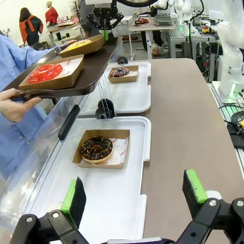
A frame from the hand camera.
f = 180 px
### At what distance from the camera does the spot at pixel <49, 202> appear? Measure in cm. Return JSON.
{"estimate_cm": 41.5}

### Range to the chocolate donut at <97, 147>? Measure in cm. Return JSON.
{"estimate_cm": 51.1}

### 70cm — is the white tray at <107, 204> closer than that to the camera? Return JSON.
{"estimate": true}

